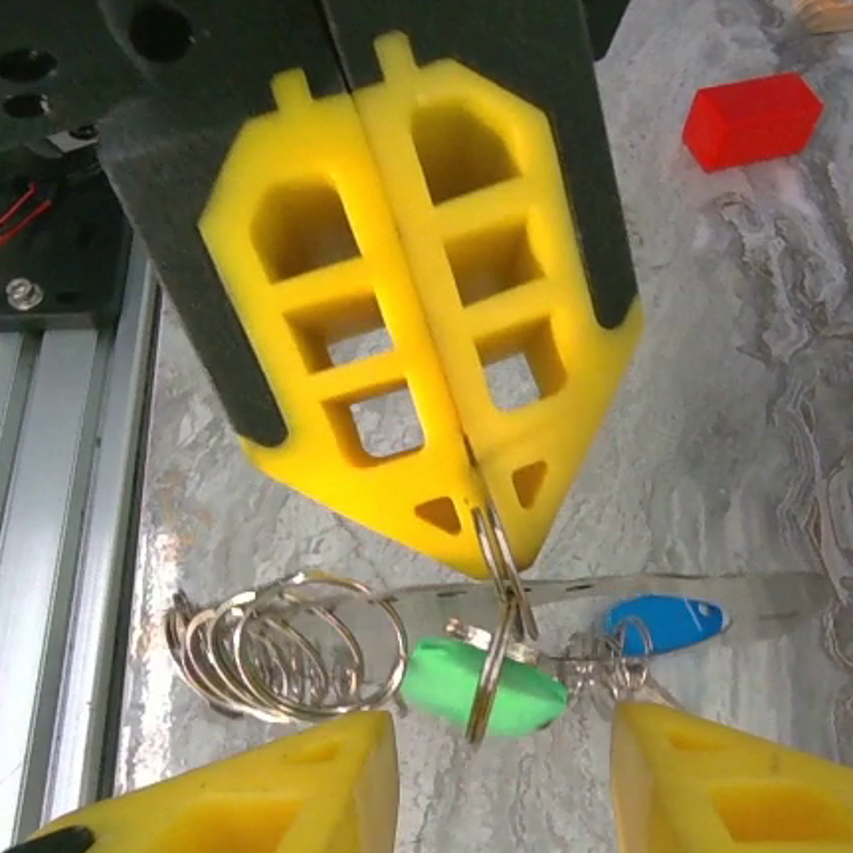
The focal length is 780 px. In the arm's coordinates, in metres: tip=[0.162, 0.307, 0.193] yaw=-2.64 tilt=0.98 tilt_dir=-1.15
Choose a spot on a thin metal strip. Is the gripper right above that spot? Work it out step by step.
Thin metal strip: pixel (753, 600)
Where the gripper would land: (445, 844)
Gap right in the picture ≈ 0.115 m
Gap up in the picture ≈ 0.081 m
Picture right, in the arm's axes = (cos(yaw), sin(yaw)) = (cos(-2.64), sin(-2.64)) = (-0.877, -0.481)
Picture up, in the arm's axes = (-sin(yaw), cos(yaw)) = (0.481, -0.877)
Move = gap right × picture right + gap up × picture up = 0.115 × (-0.877, -0.481) + 0.081 × (0.481, -0.877) = (-0.062, -0.126) m
Goal = tip + move = (0.162, 0.307) + (-0.062, -0.126) = (0.100, 0.181) m
Length of the move = √((-0.062)² + (-0.126)²) = 0.140 m
Lined up (within 0.02 m)? 0.140 ≥ 0.02, so no
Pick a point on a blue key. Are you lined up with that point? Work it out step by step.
Blue key: pixel (667, 622)
Where the gripper would land: (445, 844)
Gap right in the picture ≈ 0.078 m
Gap up in the picture ≈ 0.069 m
Picture right, in the arm's axes = (cos(yaw), sin(yaw)) = (cos(-2.64), sin(-2.64)) = (-0.877, -0.481)
Picture up, in the arm's axes = (-sin(yaw), cos(yaw)) = (0.481, -0.877)
Move = gap right × picture right + gap up × picture up = 0.078 × (-0.877, -0.481) + 0.069 × (0.481, -0.877) = (-0.035, -0.098) m
Goal = tip + move = (0.162, 0.307) + (-0.035, -0.098) = (0.127, 0.209) m
Length of the move = √((-0.035)² + (-0.098)²) = 0.104 m
Lined up (within 0.02 m)? 0.104 ≥ 0.02, so no
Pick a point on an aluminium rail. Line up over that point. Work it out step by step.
Aluminium rail: pixel (0, 570)
Where the gripper would land: (445, 844)
Gap right in the picture ≈ -0.160 m
Gap up in the picture ≈ 0.089 m
Picture right, in the arm's axes = (cos(yaw), sin(yaw)) = (cos(-2.64), sin(-2.64)) = (-0.877, -0.481)
Picture up, in the arm's axes = (-sin(yaw), cos(yaw)) = (0.481, -0.877)
Move = gap right × picture right + gap up × picture up = -0.160 × (-0.877, -0.481) + 0.089 × (0.481, -0.877) = (0.183, -0.001) m
Goal = tip + move = (0.162, 0.307) + (0.183, -0.001) = (0.345, 0.306) m
Length of the move = √(0.183² + (-0.001)²) = 0.183 m
Already lined up (within 0.02 m)? 0.183 ≥ 0.02, so no
